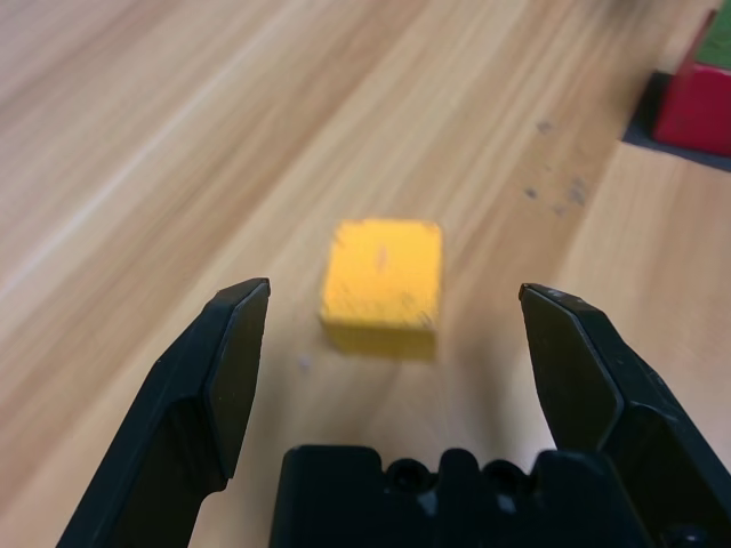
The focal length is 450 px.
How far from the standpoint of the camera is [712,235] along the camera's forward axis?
173 mm

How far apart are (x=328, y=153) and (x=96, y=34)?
0.223 meters

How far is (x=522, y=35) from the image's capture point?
0.246 meters

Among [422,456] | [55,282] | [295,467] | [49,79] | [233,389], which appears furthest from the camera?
[49,79]

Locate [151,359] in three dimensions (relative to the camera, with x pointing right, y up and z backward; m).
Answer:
(-0.087, -0.033, -0.182)

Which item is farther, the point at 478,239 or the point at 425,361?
the point at 478,239

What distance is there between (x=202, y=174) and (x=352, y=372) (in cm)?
13.4

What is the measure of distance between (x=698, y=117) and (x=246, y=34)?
0.253m

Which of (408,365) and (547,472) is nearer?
(547,472)

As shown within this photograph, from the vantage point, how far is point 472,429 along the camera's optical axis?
0.151m

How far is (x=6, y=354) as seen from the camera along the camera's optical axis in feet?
0.636

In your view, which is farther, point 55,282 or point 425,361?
point 55,282

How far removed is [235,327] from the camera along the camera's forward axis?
92mm

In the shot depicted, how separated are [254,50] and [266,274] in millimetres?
164

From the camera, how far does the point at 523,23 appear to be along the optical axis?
0.251 m

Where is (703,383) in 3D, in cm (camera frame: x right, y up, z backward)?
(11.1, -3.5, -14.7)

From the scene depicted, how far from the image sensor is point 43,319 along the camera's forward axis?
0.200 metres

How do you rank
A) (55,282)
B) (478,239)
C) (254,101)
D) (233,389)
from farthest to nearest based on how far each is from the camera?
1. (254,101)
2. (55,282)
3. (478,239)
4. (233,389)

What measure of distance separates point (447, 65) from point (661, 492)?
227mm

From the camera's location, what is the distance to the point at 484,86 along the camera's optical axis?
0.231m

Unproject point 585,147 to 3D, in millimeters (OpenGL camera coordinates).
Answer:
(99, 59, -203)

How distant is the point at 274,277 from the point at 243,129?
0.098m

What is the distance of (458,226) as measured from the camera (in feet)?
0.628
